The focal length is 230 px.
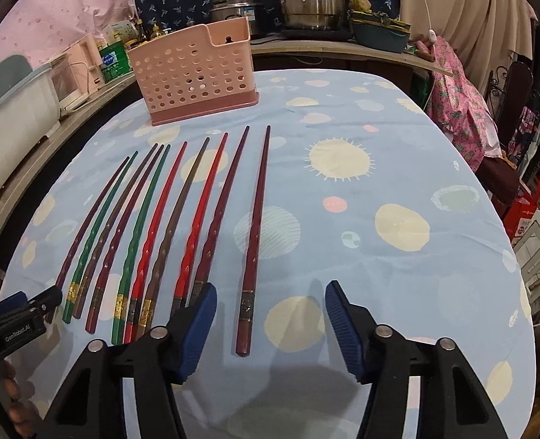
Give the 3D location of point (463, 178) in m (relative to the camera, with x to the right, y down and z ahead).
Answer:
(0.212, -0.048, 0.182)

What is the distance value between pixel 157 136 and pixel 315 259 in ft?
0.947

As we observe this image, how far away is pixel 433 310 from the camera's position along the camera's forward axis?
0.112m

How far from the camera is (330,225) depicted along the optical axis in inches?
6.47

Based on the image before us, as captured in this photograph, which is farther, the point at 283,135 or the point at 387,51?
the point at 387,51

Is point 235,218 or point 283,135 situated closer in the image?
point 235,218

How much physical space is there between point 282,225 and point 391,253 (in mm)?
82

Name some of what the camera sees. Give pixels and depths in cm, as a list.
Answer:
- pink perforated holder [196,78]: 27.7 cm

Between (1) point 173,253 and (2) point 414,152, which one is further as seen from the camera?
(2) point 414,152

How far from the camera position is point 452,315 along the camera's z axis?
106 millimetres

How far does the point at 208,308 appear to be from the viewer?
0.100 metres

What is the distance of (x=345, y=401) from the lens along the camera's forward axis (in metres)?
0.090

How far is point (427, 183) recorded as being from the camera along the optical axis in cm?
18.2

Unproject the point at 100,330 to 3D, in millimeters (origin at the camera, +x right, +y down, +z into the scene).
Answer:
(-132, 83, 126)

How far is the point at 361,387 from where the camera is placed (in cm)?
9.3

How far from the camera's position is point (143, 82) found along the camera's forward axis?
274mm

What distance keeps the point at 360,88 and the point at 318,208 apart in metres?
0.312

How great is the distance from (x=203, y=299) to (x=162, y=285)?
7.0 centimetres
